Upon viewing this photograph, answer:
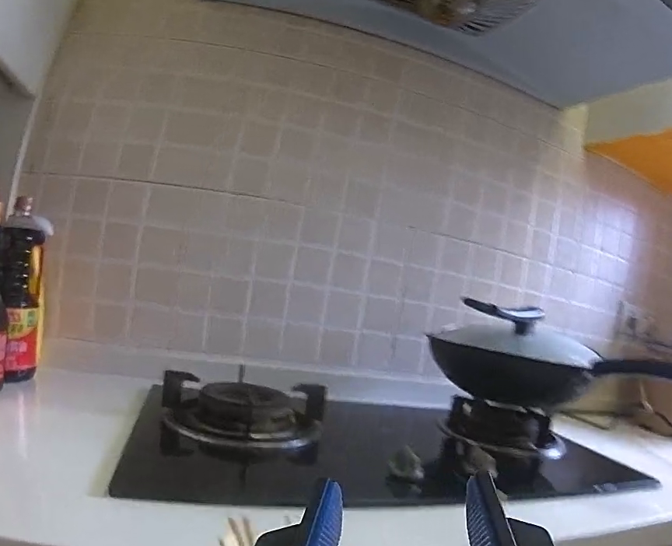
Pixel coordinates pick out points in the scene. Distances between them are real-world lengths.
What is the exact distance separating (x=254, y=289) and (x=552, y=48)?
0.777 m

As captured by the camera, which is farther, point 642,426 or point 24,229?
point 642,426

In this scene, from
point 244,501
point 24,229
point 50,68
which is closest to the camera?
point 244,501

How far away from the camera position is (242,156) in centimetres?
89.0

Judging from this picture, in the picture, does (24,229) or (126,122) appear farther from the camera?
(126,122)

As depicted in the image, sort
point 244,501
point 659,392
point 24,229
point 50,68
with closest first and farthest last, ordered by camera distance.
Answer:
point 244,501, point 24,229, point 50,68, point 659,392

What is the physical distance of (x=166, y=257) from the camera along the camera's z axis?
2.801 ft

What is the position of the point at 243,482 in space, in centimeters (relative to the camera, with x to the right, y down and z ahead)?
(-9.6, 20.1, 43.4)

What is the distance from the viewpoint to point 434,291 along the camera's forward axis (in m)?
0.994

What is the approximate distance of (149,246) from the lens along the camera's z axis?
84.5 centimetres

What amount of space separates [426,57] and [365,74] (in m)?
0.153

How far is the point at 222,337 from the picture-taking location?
2.886ft

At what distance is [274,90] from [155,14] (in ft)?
1.041

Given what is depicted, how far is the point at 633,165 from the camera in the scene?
3.620 feet

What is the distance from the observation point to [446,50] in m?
0.974

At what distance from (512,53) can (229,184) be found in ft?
2.151

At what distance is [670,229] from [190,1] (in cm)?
140.7

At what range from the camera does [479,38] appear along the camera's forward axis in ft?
3.022

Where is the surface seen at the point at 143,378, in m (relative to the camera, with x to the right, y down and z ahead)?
(-0.356, 0.175, 0.812)

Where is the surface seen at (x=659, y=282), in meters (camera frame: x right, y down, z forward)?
(0.942, -0.013, 1.186)

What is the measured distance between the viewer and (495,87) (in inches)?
40.62

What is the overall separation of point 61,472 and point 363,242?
2.298 ft

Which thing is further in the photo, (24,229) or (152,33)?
(152,33)
